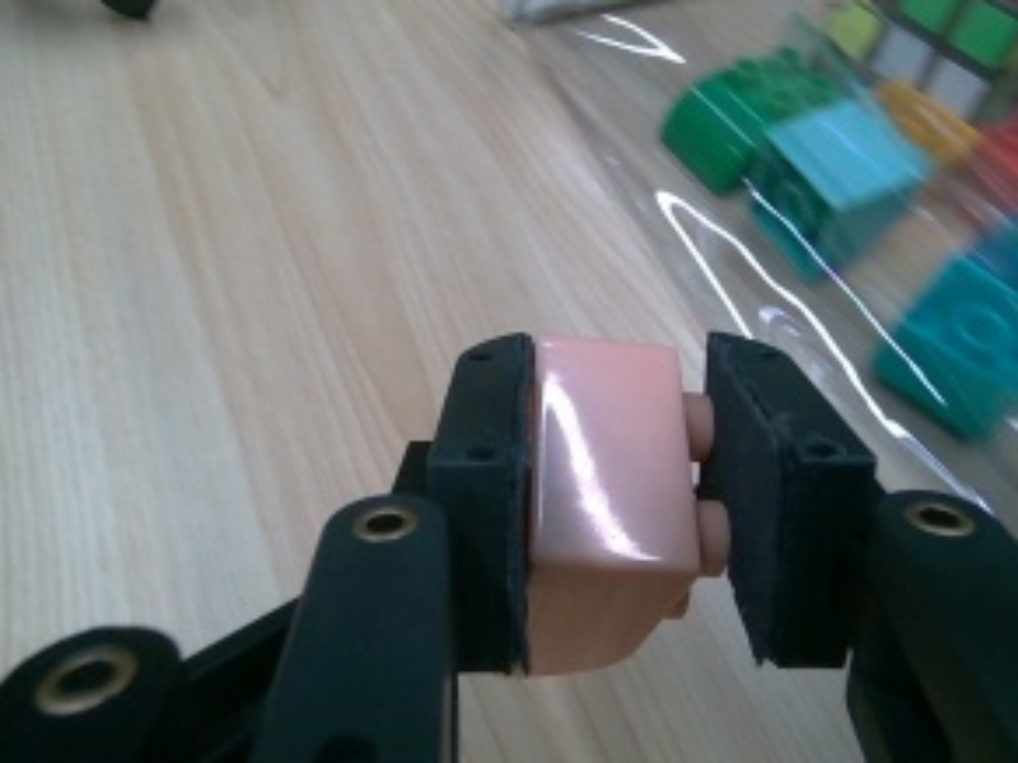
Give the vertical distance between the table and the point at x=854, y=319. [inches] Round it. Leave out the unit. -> 0
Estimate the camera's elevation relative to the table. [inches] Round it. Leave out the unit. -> 6
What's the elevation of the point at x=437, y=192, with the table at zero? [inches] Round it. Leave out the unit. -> 0
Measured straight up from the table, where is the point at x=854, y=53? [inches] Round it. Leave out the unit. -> 1
